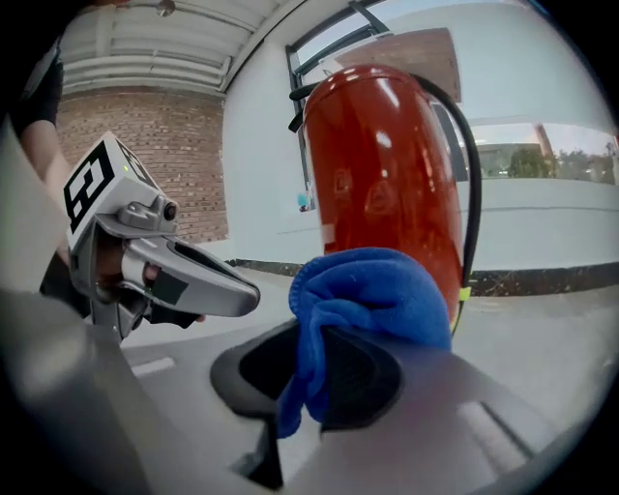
(1) Report the depth value at the surface at [193, 193].
Solution: 4.4 ft
(2) Along the viewing direction, how far away is the surface at [184, 218]?
Solution: 4.2 ft
(3) In this picture, how far from the camera is the surface at [212, 251]?
Solution: 4.9 ft
(4) What depth would a depth sensor at the camera report for the surface at [231, 229]?
Solution: 5.2 ft
